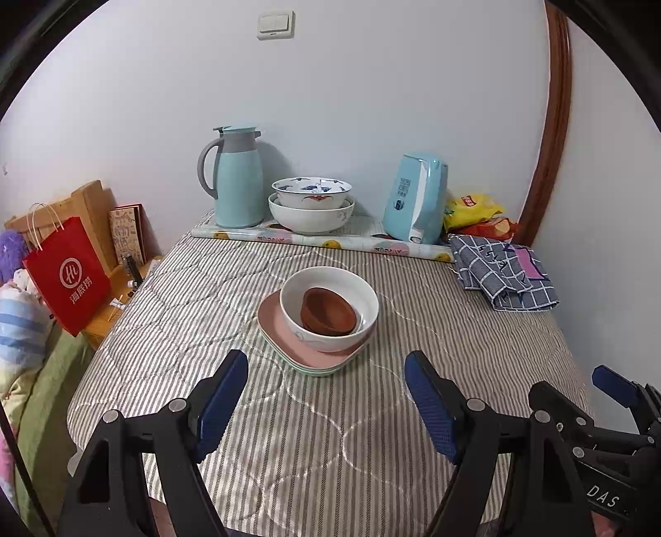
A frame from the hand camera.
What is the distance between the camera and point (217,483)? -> 19.0 centimeters.
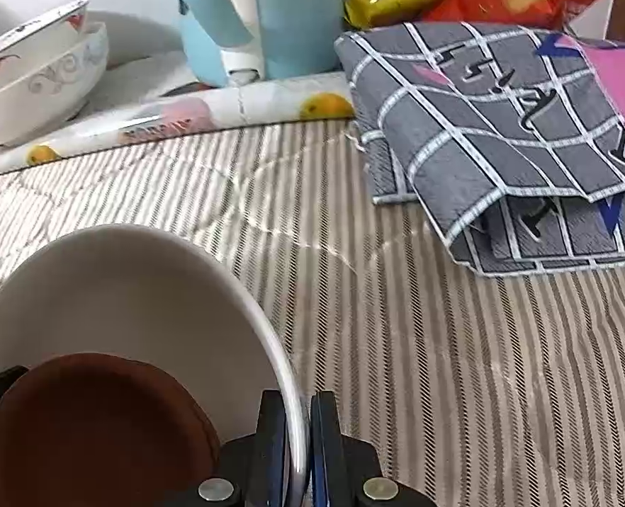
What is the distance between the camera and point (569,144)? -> 23.1 centimeters.
